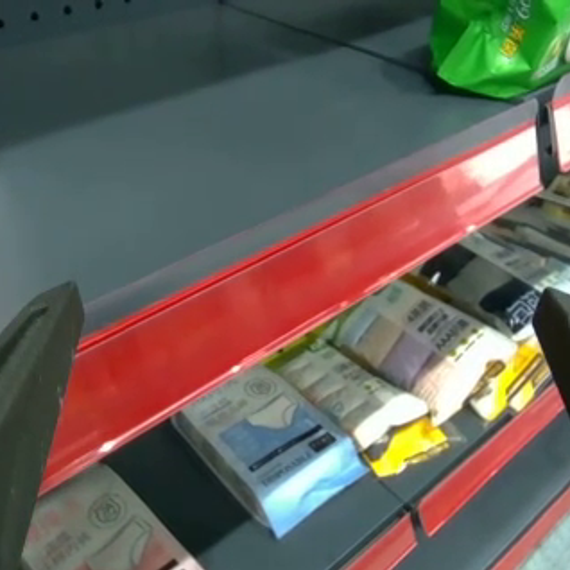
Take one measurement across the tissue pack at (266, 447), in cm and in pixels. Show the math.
Real span ≈ 12.7 cm
Edges: (225, 482), (314, 407)
Span in the image = √((314 - 225)² + (482 - 407)²) = 116 px
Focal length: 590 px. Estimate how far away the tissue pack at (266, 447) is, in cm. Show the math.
Distance from the camera = focal length · real span / span in the image = 590 · 12.7 / 116 = 64.6 cm
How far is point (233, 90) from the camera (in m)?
0.349
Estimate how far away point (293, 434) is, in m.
0.627
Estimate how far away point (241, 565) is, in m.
0.568
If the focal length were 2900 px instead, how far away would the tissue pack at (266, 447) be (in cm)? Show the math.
Distance from the camera = focal length · real span / span in the image = 2900 · 12.7 / 116 = 317.5 cm
